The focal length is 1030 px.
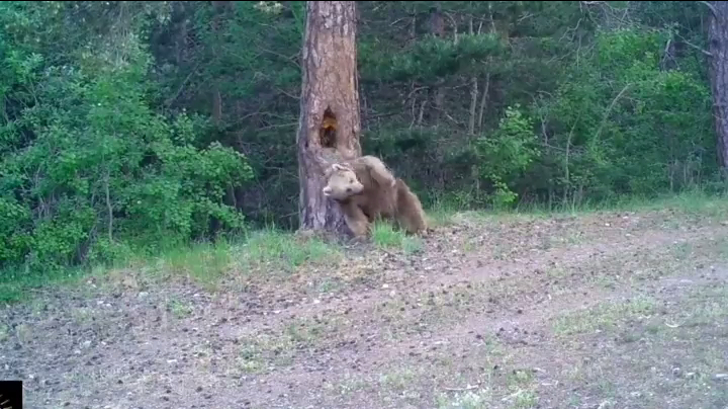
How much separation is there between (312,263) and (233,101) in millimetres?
9480

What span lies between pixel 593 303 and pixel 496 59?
9682 millimetres

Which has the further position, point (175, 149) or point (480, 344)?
point (175, 149)

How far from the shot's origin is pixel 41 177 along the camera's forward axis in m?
13.7

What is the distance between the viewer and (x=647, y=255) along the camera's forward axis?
988cm

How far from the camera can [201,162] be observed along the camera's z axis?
15.0m

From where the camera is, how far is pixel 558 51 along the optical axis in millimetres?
18938

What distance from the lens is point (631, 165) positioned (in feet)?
62.3

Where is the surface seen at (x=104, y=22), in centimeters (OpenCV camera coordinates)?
(-334, -234, 1334)

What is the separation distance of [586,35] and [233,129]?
676cm

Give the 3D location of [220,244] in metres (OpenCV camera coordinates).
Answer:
(-1.61, 0.45, 11.67)

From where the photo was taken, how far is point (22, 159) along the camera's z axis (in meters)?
13.3

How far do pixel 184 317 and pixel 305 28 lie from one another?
4538 mm

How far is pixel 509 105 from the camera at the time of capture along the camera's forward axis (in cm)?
1873

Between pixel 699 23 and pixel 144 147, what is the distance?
11.8m

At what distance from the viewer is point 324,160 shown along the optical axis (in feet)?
39.8

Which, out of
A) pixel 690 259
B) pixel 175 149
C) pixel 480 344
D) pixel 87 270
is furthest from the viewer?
pixel 175 149

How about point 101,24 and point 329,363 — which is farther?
point 101,24

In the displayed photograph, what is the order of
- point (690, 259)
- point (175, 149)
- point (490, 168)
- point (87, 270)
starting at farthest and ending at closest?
point (490, 168), point (175, 149), point (87, 270), point (690, 259)

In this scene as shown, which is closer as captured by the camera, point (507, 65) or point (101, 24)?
point (101, 24)

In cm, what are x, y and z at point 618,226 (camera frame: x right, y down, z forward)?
(284, 24, 1157)

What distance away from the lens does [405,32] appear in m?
17.3

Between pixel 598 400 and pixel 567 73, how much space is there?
13.4 m
